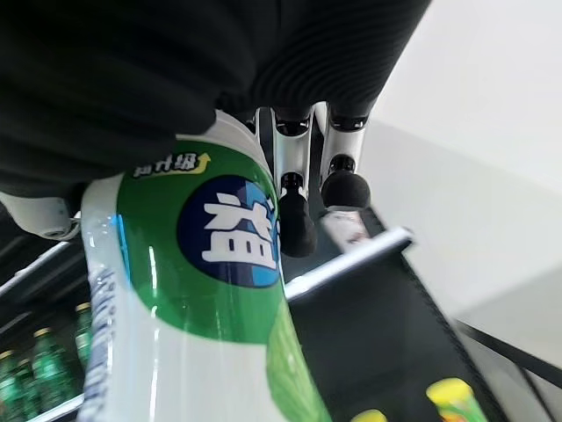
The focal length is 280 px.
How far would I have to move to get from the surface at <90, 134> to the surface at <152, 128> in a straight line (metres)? 0.012 m.
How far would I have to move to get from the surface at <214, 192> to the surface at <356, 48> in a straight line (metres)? 0.046 m.
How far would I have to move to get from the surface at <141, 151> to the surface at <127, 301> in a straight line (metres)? 0.036 m.
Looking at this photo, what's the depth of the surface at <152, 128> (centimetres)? 6.3 cm.
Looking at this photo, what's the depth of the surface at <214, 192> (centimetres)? 7.2 cm.
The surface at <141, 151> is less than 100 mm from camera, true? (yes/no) Yes.
